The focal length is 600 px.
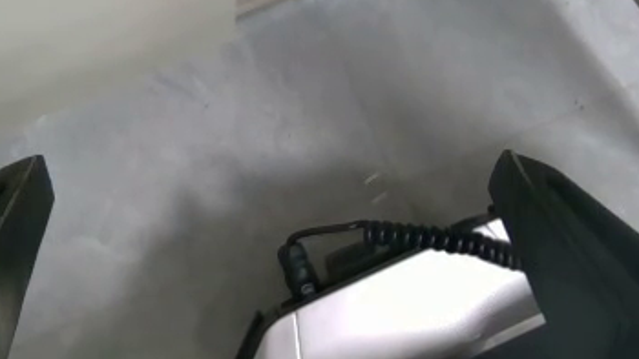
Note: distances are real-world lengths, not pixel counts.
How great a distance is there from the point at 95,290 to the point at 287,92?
32.8 centimetres

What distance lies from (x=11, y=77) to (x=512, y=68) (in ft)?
1.84

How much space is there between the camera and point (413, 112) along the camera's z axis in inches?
28.81

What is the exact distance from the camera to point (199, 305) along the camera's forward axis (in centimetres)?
69.1

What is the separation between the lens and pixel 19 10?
0.36 m

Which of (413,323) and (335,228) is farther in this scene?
(335,228)

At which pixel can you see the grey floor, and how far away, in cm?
[178, 214], 68.6 cm

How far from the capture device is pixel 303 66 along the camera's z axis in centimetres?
71.4

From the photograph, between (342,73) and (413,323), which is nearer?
(413,323)

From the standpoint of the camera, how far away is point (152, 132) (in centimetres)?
68.3

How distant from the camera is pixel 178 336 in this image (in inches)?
27.04

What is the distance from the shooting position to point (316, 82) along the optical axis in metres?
0.72

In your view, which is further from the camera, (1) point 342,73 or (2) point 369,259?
(1) point 342,73

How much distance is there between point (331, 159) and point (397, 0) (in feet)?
0.67

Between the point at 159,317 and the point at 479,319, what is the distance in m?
0.37

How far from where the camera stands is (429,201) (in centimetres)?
73.3

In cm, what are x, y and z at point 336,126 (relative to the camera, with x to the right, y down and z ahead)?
(1.8, -6.2, 71.9)

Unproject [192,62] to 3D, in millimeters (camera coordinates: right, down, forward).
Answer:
(-152, -139, 697)
